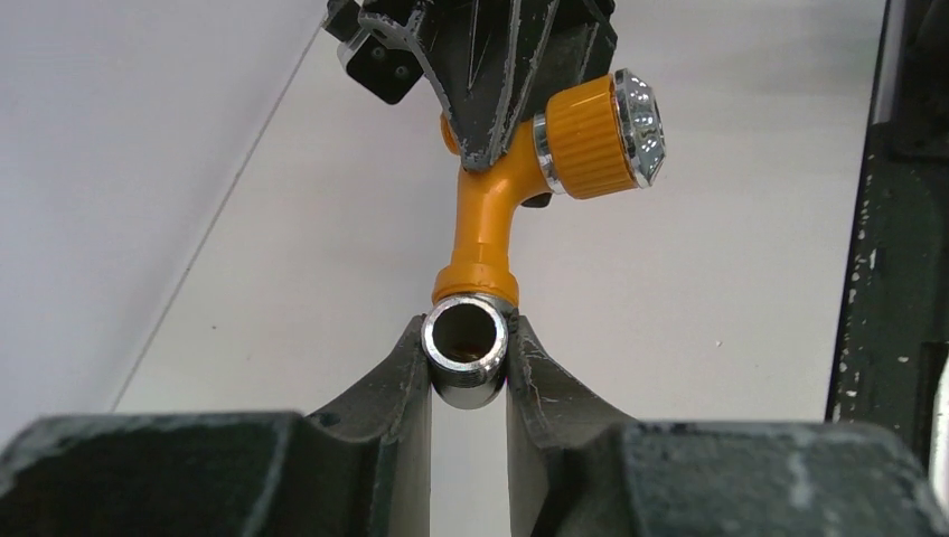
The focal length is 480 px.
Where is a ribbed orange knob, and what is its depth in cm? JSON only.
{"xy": [584, 140], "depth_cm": 15.0}
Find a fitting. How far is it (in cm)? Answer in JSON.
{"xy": [466, 335], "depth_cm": 13.5}
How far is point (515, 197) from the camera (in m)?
0.17
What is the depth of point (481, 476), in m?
0.39
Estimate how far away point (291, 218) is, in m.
0.60
